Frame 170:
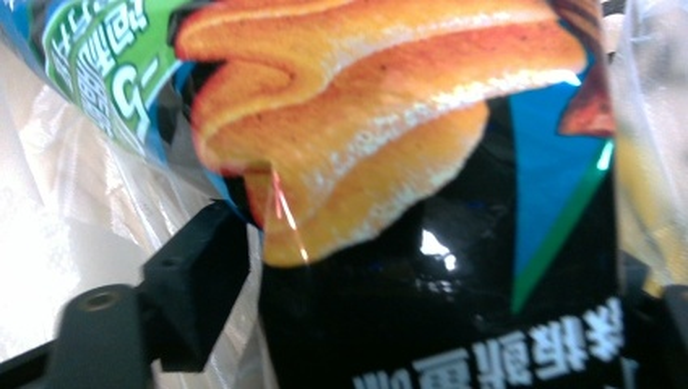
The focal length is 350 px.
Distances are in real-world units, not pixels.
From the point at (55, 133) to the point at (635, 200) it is 24 cm.
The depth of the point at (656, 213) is 14 cm.
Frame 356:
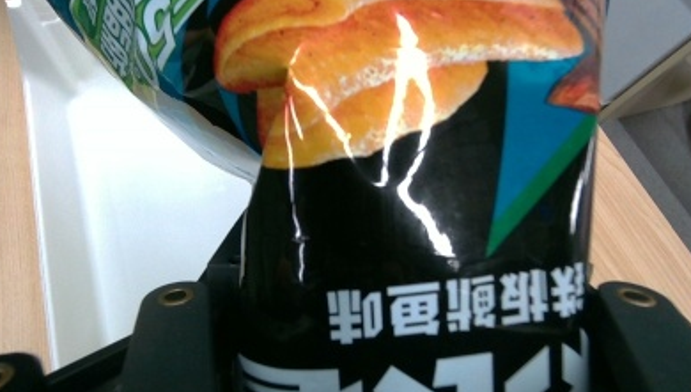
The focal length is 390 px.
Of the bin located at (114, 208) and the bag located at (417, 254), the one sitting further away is the bin.
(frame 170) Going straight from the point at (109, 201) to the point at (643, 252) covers 22 cm.
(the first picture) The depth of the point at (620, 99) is 14 cm.
